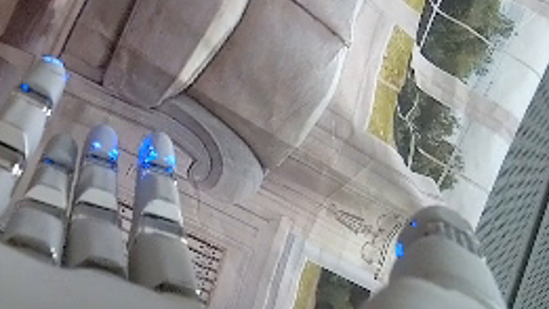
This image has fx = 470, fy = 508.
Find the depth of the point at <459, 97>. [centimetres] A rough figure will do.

84 centimetres

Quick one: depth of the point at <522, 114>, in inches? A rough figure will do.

34 inches

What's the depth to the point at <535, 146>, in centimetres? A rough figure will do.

161 centimetres

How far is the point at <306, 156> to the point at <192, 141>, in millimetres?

151 millimetres

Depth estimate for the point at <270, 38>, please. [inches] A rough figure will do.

23 inches

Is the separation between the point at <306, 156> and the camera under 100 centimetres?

Yes

